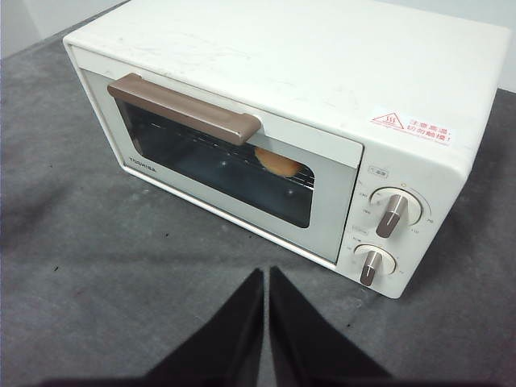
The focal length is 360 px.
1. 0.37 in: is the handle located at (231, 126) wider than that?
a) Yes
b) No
a
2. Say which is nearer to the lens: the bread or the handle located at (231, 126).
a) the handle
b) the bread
a
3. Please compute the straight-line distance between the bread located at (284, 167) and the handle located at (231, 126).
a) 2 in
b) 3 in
b
